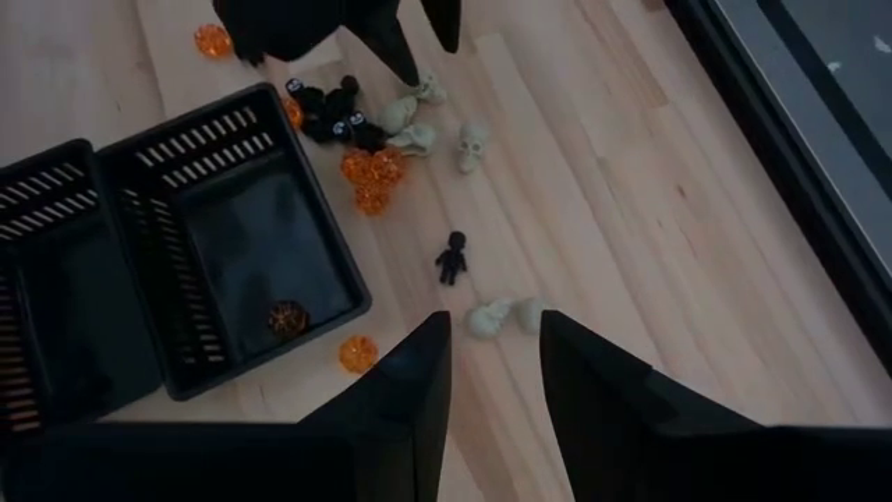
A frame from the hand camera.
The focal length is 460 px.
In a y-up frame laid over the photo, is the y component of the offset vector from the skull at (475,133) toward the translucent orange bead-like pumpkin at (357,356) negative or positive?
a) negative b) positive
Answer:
a)
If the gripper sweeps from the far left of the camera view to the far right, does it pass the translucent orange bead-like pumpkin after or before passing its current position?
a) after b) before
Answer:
b)
